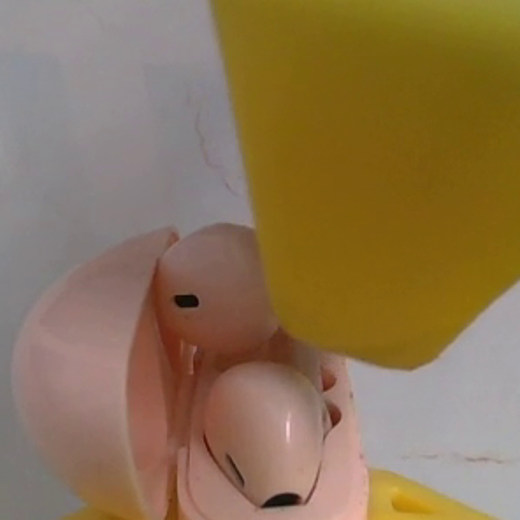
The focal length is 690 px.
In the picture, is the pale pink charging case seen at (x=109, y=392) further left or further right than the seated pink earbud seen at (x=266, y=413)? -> left
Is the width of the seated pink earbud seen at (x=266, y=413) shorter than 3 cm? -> Yes.
